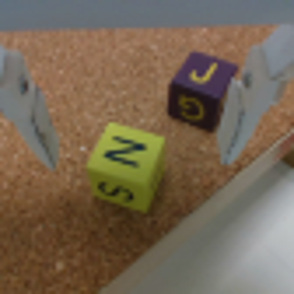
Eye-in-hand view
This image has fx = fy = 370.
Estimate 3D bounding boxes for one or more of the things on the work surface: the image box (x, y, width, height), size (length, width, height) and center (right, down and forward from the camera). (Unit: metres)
- yellow-green letter cube: [88, 122, 76, 92]; [0.037, 0.034, 0.034]; [-0.011, 0.014, 0.217] m
- purple letter cube: [168, 52, 70, 78]; [0.037, 0.037, 0.035]; [0.039, -0.038, 0.257] m

